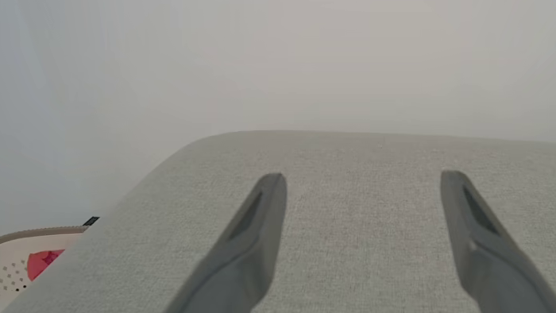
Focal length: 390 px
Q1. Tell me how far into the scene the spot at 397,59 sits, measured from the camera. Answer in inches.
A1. About 24.5in

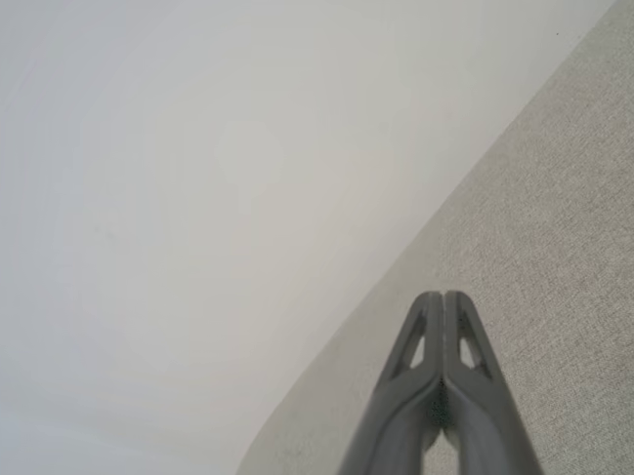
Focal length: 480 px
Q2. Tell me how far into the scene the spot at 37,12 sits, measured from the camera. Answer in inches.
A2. About 21.5in

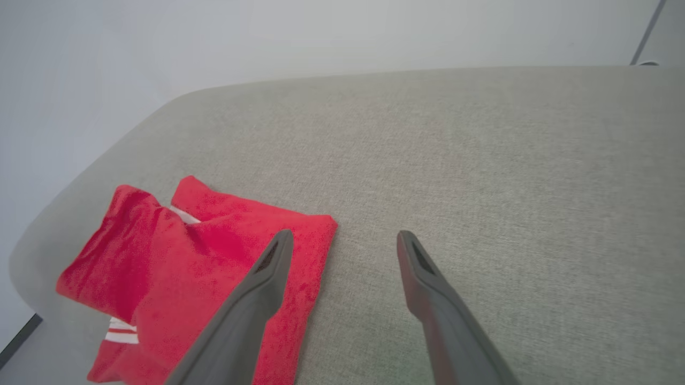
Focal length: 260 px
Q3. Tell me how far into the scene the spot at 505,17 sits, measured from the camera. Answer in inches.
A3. About 18.5in

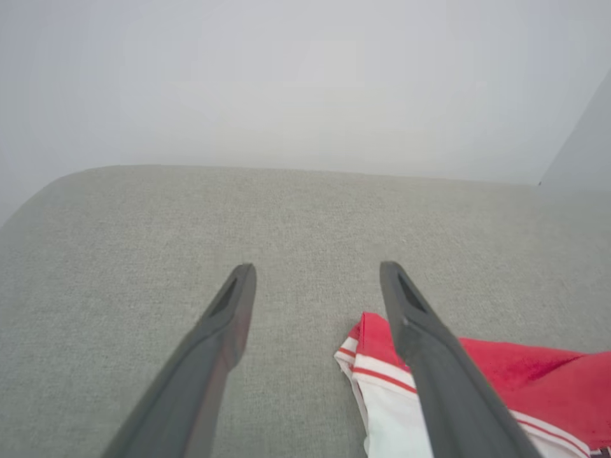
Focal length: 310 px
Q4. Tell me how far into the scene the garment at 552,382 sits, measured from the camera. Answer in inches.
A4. About 8.7in

